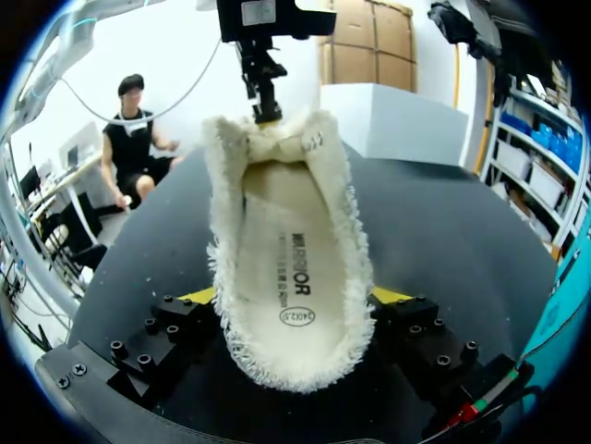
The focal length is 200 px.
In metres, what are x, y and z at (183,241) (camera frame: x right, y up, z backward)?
(-0.106, -0.021, -0.161)

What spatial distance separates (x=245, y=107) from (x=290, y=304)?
1495mm

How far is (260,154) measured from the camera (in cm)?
17.9

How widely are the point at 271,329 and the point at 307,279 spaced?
0.035 meters

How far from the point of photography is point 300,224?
13.8 centimetres

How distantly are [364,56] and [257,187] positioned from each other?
4.906 feet

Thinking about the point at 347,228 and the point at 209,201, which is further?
the point at 209,201

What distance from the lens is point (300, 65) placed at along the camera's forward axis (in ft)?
3.616

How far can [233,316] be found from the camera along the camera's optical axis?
0.252ft

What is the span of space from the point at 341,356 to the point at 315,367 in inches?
0.48

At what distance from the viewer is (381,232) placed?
0.168 meters

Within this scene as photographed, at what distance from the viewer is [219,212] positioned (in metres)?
0.106

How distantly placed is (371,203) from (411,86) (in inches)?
63.75

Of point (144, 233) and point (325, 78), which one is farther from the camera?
point (325, 78)

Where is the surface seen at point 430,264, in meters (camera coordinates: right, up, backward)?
(0.113, -0.037, -0.133)

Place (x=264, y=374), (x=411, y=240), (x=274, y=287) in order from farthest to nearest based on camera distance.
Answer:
(x=411, y=240)
(x=274, y=287)
(x=264, y=374)

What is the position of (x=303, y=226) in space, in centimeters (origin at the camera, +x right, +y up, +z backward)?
(0.5, -0.5, -13.7)

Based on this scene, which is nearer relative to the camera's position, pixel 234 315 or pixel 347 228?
pixel 234 315

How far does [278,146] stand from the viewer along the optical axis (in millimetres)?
175

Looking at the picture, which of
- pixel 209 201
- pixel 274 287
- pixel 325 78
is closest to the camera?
pixel 274 287

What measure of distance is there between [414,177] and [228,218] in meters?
0.294

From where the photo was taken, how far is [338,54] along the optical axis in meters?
0.976

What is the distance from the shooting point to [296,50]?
3.367 feet
